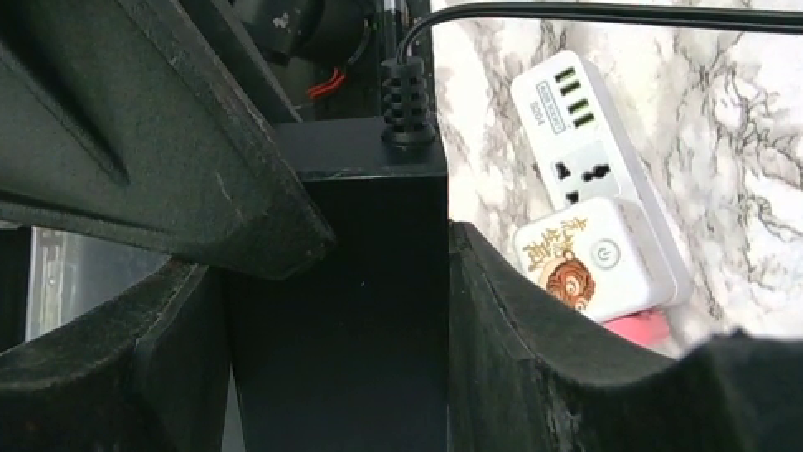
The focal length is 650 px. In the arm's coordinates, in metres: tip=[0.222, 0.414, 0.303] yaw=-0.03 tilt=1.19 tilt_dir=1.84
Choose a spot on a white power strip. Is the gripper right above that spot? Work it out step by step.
White power strip: at (570, 121)
Where the gripper would land: (353, 232)
Gap right in the image: about -0.040 m (measured in the arm's xy plane; from this camera angle, the point appears right of the landing spot)
Gap up in the image: about 0.085 m
Image right, in the arm's axes = (cos(yaw), sin(yaw)) = (cos(-0.03), sin(-0.03)) = (1.000, -0.030)
Image up, in the arm's axes = (-sin(yaw), cos(yaw)) = (0.030, 1.000)
Move = gap right * image right + gap up * image up = -0.040 * (1.000, -0.030) + 0.085 * (0.030, 1.000) = (-0.037, 0.086) m
New position = tip + move = (0.222, 0.414) + (-0.037, 0.086) = (0.185, 0.500) m
Distance to move = sqrt((-0.037)^2 + 0.086^2) = 0.094 m
Lined up (within 0.02 m)? 0.094 >= 0.02, so no
